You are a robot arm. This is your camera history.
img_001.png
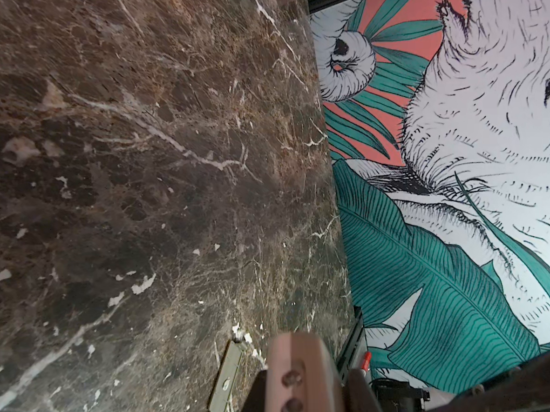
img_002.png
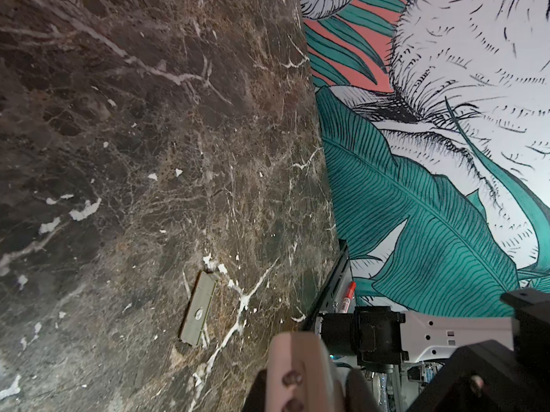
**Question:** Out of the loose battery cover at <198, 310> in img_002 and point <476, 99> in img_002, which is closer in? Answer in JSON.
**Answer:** {"answer": "loose battery cover at <198, 310> in img_002"}

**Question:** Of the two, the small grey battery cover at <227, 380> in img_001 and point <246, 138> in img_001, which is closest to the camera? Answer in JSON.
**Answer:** {"answer": "small grey battery cover at <227, 380> in img_001"}

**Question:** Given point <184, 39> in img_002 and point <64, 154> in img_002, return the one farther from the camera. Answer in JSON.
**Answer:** {"answer": "point <184, 39> in img_002"}

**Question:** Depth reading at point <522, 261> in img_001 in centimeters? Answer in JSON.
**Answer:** {"answer_cm": 62.3}

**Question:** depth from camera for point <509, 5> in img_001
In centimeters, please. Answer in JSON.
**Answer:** {"answer_cm": 60.9}

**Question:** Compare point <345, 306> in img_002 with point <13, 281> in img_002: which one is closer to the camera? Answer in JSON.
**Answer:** {"answer": "point <13, 281> in img_002"}

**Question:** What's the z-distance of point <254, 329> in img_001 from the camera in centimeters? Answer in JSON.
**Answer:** {"answer_cm": 34.5}

